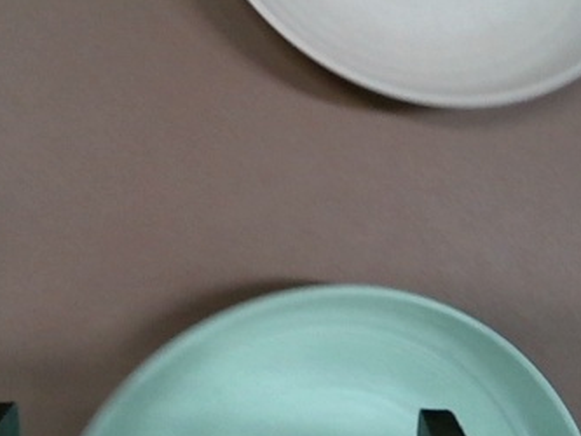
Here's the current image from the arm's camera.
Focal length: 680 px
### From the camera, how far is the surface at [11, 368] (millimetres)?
It's about 230 mm away.

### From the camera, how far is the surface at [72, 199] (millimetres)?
It's about 234 mm away.

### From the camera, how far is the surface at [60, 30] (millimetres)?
It's about 234 mm away.

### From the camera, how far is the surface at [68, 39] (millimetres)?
It's about 234 mm away.

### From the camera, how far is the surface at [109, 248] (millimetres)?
It's about 237 mm away.

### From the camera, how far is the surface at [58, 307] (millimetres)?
It's about 233 mm away.

